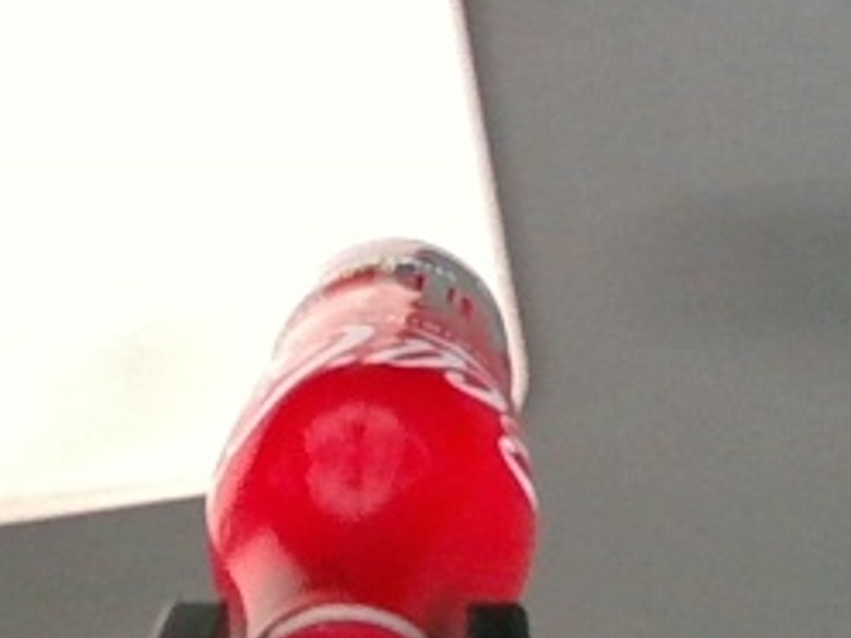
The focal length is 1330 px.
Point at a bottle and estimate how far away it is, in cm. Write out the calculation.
Pixel: (375, 505)
Opposite edges: (221, 586), (519, 586)
Size in pixels = 519 − 221 = 298 px
Actual size ≈ 4.2 cm
Distance from the camera = focal length × actual size / size in pixels = 1330 × 4.2 / 298 = 18.7 cm
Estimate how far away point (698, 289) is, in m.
0.485
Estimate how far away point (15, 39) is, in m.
0.478
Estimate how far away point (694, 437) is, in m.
0.497
